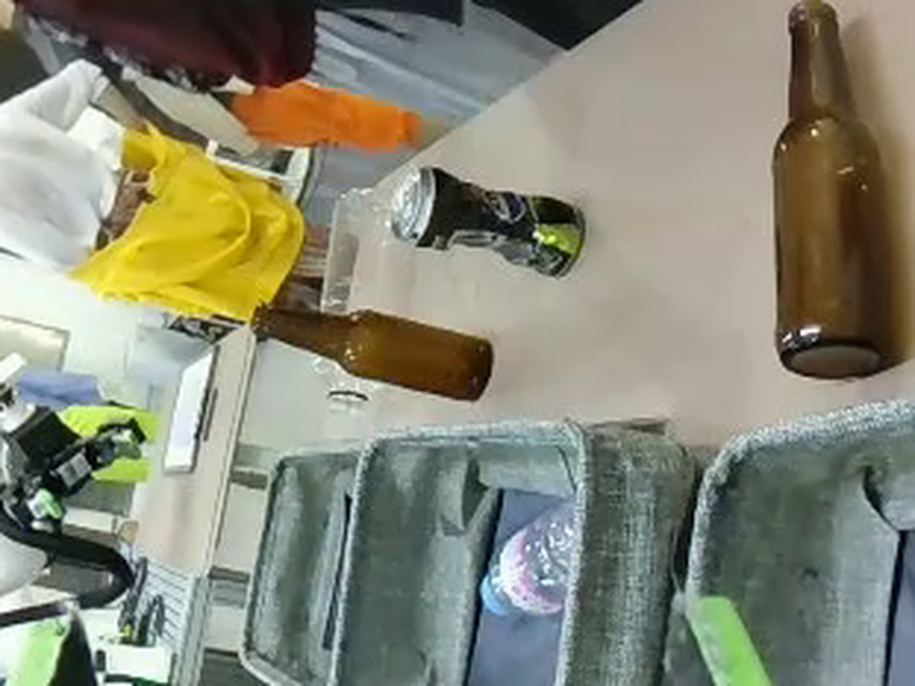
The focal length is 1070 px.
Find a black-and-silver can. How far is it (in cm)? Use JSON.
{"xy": [439, 213], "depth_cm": 72.5}
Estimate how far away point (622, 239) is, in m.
0.703
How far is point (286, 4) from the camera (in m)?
2.114
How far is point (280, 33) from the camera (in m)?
2.130
